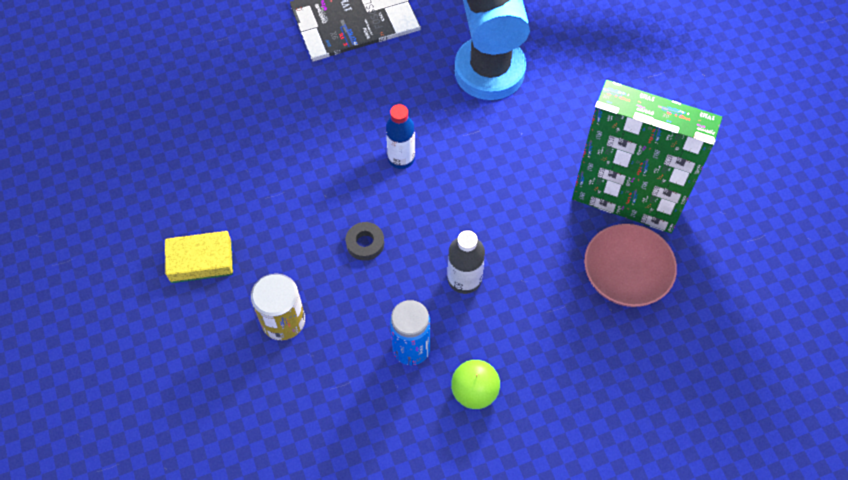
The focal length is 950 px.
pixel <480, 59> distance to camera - 1.75 m
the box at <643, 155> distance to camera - 1.51 m
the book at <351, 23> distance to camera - 1.88 m
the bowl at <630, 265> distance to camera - 1.63 m
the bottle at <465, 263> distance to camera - 1.52 m
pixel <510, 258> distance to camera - 1.65 m
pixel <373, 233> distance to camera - 1.65 m
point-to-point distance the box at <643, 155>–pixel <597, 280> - 0.23 m
